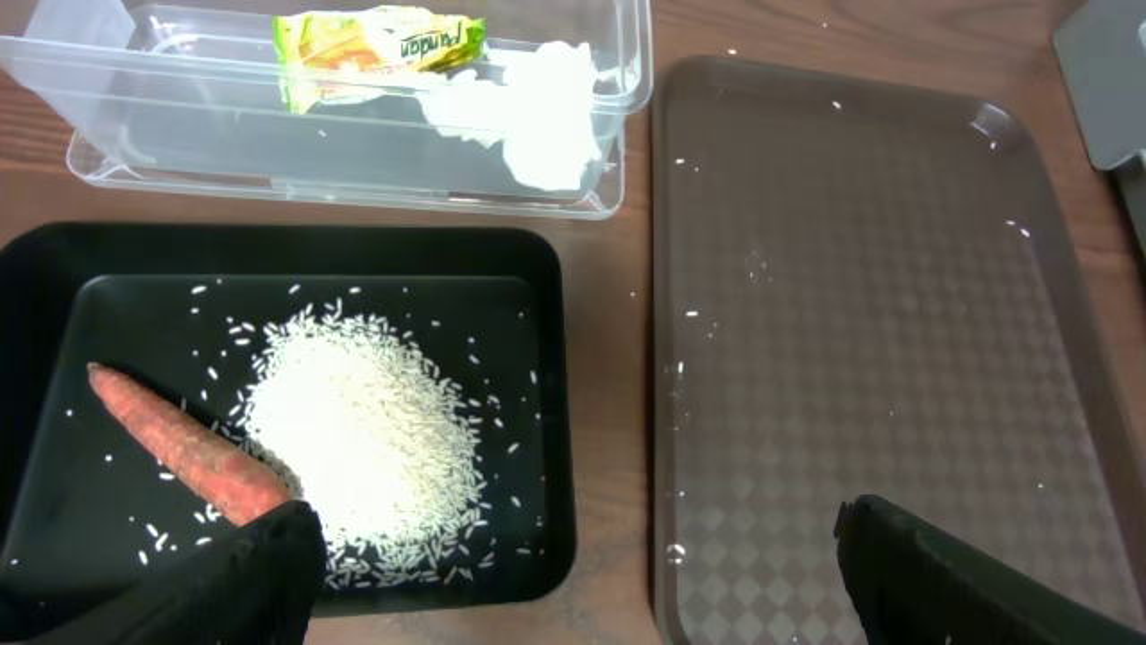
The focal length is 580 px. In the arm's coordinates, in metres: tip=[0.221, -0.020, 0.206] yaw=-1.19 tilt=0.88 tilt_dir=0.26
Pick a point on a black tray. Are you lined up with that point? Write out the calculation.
Black tray: at (97, 278)
Going straight down, the gripper lands at: (508, 559)
Error right in the picture ≈ -0.235 m
Error up in the picture ≈ 0.139 m
Picture right, in the arm's axes = (cos(yaw), sin(yaw)) = (cos(-1.19), sin(-1.19)) = (0.372, -0.928)
Picture up, in the arm's axes = (-sin(yaw), cos(yaw)) = (0.928, 0.372)
Move = error right × picture right + error up × picture up = -0.235 × (0.372, -0.928) + 0.139 × (0.928, 0.372) = (0.042, 0.270) m
New position = tip + move = (0.221, -0.020) + (0.042, 0.270) = (0.263, 0.250) m
Length of the move = √(0.042² + 0.270²) = 0.273 m
Lined up (within 0.02 m)? 0.273 ≥ 0.02, so no
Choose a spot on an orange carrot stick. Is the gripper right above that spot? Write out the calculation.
Orange carrot stick: at (228, 477)
Going straight down, the gripper lands at: (508, 559)
Error right in the picture ≈ -0.131 m
Error up in the picture ≈ 0.032 m
Picture right, in the arm's axes = (cos(yaw), sin(yaw)) = (cos(-1.19), sin(-1.19)) = (0.372, -0.928)
Picture up, in the arm's axes = (-sin(yaw), cos(yaw)) = (0.928, 0.372)
Move = error right × picture right + error up × picture up = -0.131 × (0.372, -0.928) + 0.032 × (0.928, 0.372) = (-0.019, 0.133) m
New position = tip + move = (0.221, -0.020) + (-0.019, 0.133) = (0.202, 0.113) m
Length of the move = √((-0.019)² + 0.133²) = 0.134 m
Lined up (within 0.02 m)? 0.134 ≥ 0.02, so no
